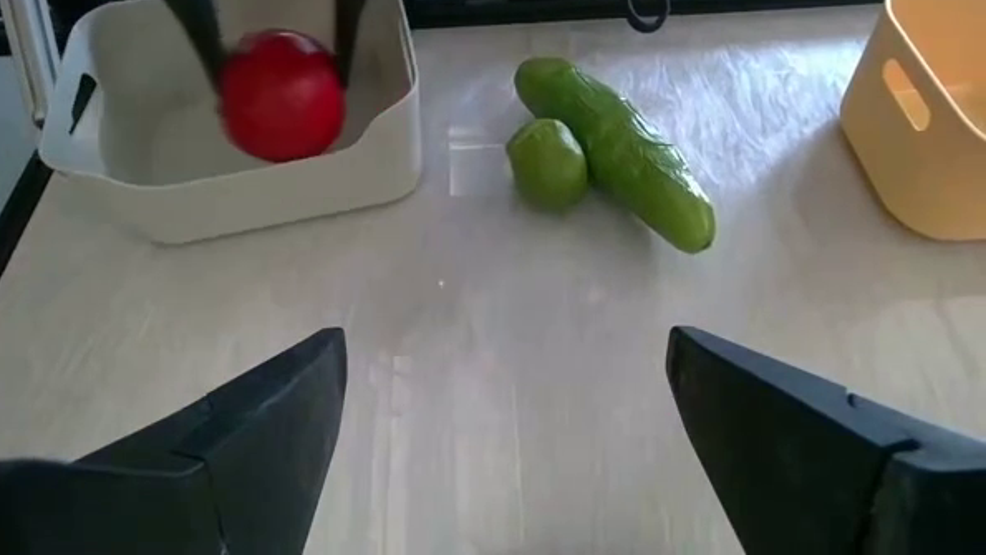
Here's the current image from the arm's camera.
(1) In the picture, would the cucumber located at (638, 166) be moved right or left to get to the basket located at (136, 143)?
Solution: left
(2) To bring the red tomato located at (280, 85) to the cucumber located at (638, 166), is the motion to the right or to the left in the image?
Solution: right
(3) fingertips past the cucumber located at (638, 166) after moving the gripper 20 inches forward? Reply YES or NO.
Solution: YES
